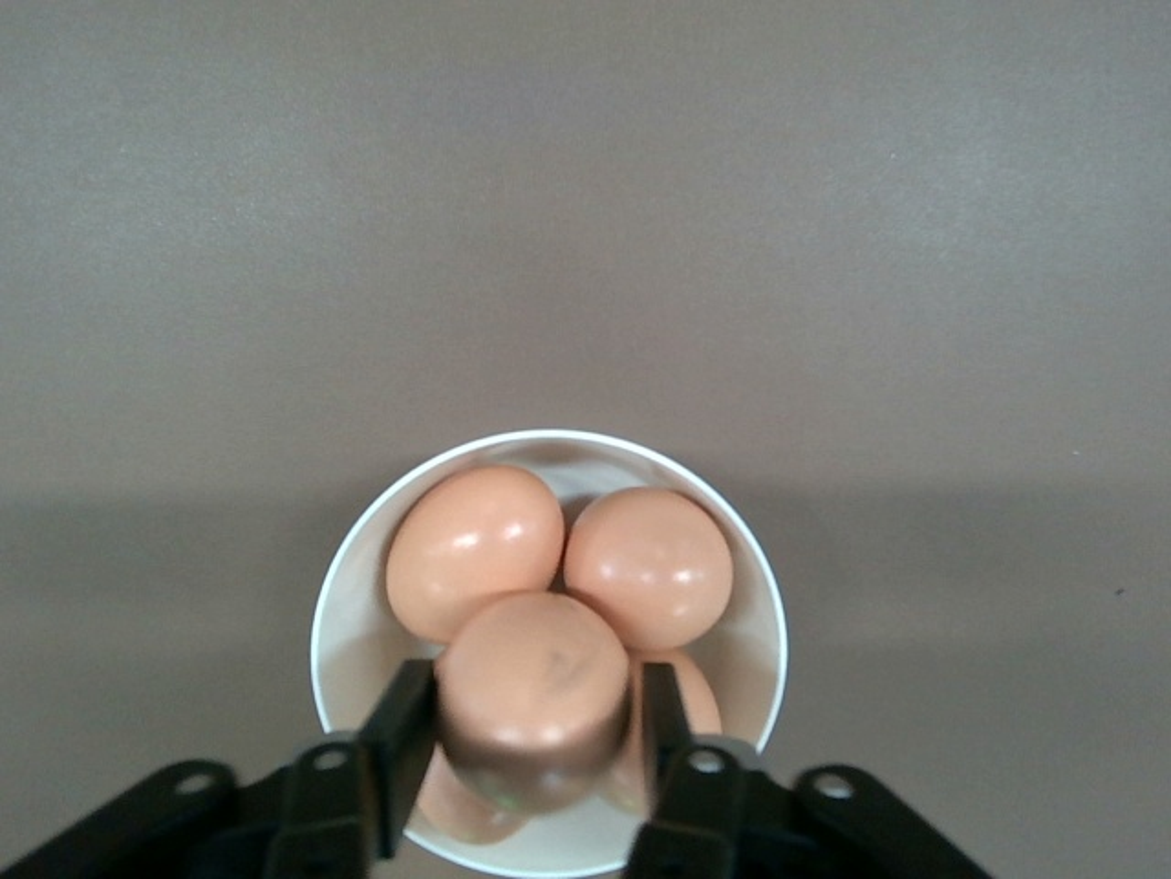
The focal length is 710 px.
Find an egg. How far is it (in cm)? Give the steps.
Position in the image: (482, 539)
Edge pixels: (386, 593), (557, 500)
Size in the image = √((557 − 386)² + (593 − 500)²) = 195 px
Actual size ≈ 5.0 cm
Distance = focal length × actual size ÷ size in the image = 710 × 5.0 ÷ 195 = 18.2 cm
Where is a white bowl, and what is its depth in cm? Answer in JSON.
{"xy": [359, 645], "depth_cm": 18.9}
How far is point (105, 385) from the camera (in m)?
0.21
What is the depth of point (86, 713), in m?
0.22
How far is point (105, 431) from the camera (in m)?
0.21
